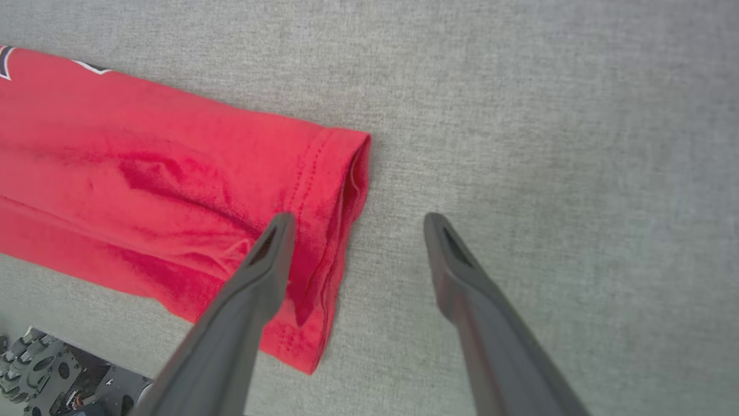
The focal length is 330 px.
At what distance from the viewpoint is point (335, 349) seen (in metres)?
0.156

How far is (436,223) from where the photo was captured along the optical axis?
10.1 centimetres

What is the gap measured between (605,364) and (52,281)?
312mm

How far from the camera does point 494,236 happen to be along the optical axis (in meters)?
0.135

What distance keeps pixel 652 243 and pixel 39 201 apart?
0.296 meters

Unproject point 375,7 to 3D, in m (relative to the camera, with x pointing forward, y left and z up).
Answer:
(0.140, -0.003, 0.088)

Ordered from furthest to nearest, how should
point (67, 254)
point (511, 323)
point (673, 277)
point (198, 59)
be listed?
point (67, 254)
point (198, 59)
point (673, 277)
point (511, 323)

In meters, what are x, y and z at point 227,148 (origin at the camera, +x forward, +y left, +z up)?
(0.143, 0.064, 0.027)

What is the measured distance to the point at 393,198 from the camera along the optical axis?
0.466 feet

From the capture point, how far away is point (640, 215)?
124mm

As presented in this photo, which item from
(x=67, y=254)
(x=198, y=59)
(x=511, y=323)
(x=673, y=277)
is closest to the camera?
(x=511, y=323)

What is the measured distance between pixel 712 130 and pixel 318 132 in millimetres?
148

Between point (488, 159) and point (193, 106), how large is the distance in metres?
0.138

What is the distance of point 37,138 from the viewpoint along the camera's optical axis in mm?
174

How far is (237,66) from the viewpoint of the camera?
0.154m

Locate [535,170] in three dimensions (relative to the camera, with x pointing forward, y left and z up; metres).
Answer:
(0.131, -0.065, 0.015)

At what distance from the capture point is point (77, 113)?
0.168 m

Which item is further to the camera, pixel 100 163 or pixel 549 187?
pixel 100 163

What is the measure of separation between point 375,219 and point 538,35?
0.322ft

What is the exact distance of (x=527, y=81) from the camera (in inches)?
5.11

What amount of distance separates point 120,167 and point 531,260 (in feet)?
0.654

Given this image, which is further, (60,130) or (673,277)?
(60,130)

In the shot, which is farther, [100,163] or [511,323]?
[100,163]
